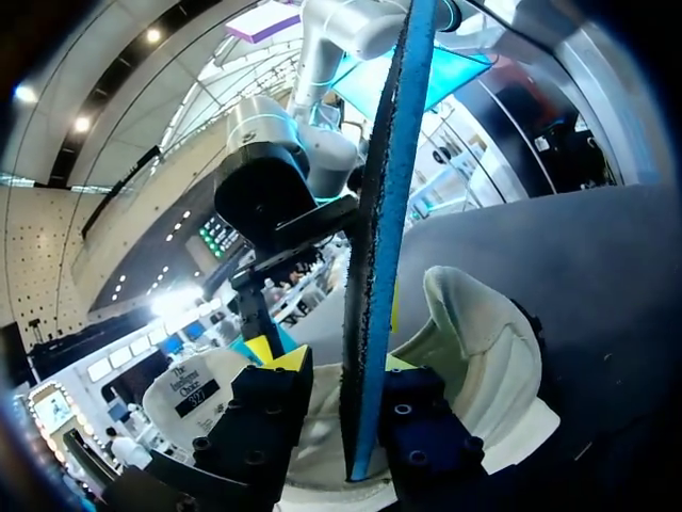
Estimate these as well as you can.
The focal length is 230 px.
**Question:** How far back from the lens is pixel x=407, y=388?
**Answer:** approx. 2.7 in

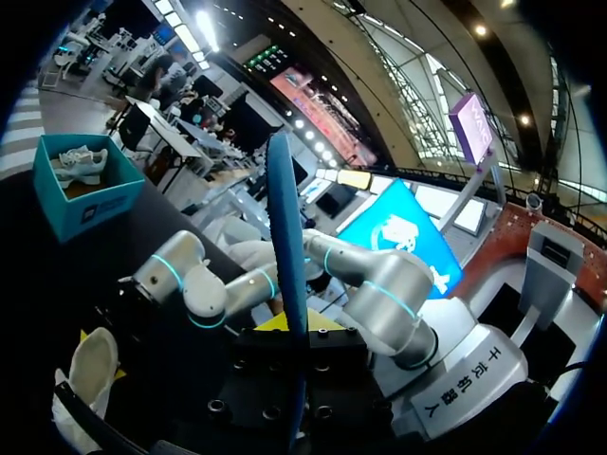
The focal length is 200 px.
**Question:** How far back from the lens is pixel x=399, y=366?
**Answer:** approx. 15.5 in

